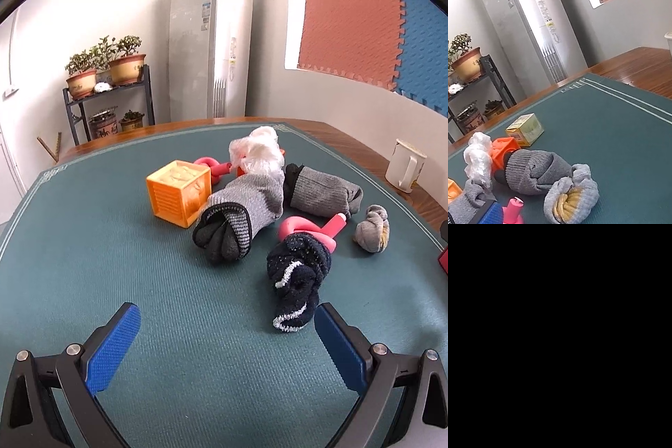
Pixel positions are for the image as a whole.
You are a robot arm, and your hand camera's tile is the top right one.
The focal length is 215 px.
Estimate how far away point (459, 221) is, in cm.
22.5
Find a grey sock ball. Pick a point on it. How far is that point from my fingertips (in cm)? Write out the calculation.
Where the fingertips would meet: at (593, 198), depth ≈ 12.9 cm
Grey sock ball: at (570, 198), depth ≈ 20.4 cm
Forward = object depth - fingertip depth = 20.4 - 12.9 = 7.5 cm
Right of the fingertips ≈ -2.3 cm
Down from the fingertips ≈ 2.2 cm
Straight-line distance = √(forward² + right² + down²) = √(7.5² + (-2.3)² + 2.2²) = 8.1 cm
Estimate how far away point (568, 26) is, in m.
1.306
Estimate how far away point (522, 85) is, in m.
1.576
